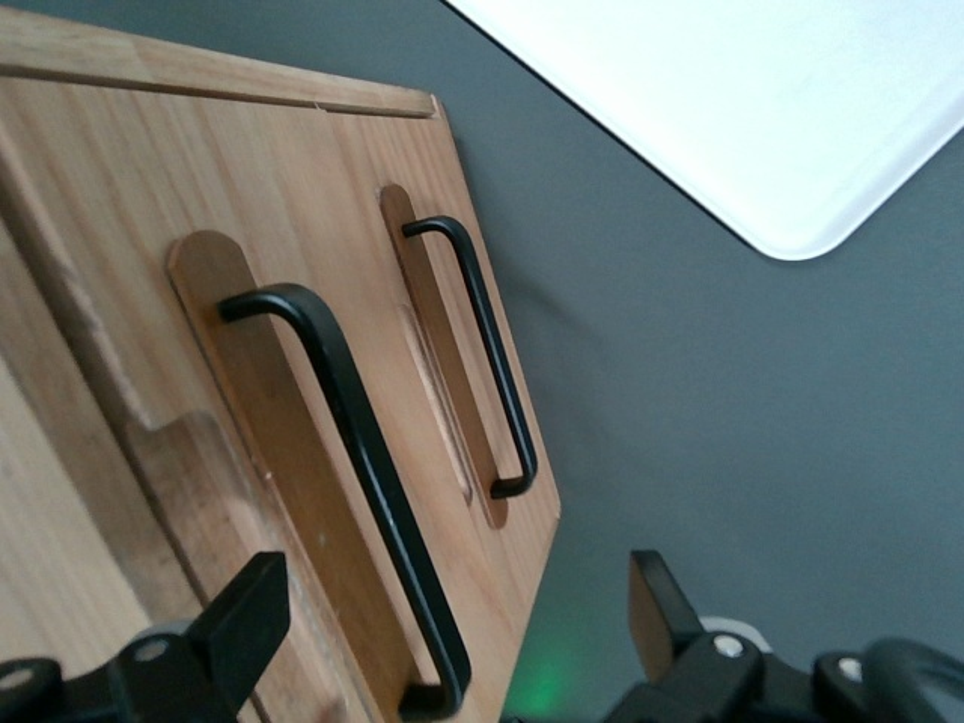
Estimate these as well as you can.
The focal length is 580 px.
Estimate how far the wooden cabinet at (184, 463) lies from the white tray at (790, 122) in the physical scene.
Around 36.6 centimetres
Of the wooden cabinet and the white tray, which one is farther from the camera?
The white tray
